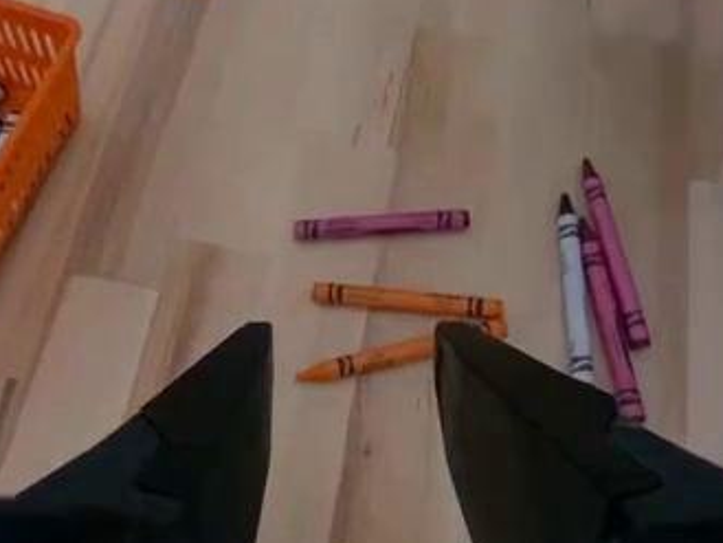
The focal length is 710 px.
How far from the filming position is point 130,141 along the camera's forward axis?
0.335 m

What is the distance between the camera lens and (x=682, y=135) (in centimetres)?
35.8

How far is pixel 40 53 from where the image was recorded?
1.010 feet

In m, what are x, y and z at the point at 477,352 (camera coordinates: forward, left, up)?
(0.095, -0.015, -0.010)

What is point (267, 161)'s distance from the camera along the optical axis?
337 millimetres

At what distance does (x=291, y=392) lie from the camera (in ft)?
0.990

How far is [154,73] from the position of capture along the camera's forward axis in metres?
0.349

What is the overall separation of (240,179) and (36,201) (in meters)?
0.097

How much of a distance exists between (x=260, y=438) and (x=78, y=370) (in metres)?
0.237

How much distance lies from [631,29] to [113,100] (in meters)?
0.270

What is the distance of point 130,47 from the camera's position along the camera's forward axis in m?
0.353

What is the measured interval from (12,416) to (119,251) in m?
0.083

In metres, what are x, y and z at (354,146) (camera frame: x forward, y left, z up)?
(0.343, 0.004, 0.061)

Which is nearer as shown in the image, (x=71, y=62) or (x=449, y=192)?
(x=71, y=62)

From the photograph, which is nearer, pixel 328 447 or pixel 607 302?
pixel 328 447

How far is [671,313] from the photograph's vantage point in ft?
1.071

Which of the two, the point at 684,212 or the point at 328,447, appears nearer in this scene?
the point at 328,447

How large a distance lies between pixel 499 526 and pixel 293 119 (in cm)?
28.4

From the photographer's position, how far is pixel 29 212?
0.320m

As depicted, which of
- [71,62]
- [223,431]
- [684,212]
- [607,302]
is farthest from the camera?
[684,212]

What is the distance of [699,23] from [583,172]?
118 mm

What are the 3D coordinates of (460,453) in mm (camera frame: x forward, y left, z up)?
(97, -13, -24)

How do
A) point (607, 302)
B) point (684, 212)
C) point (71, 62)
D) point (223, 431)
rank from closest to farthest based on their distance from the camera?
point (223, 431) → point (71, 62) → point (607, 302) → point (684, 212)
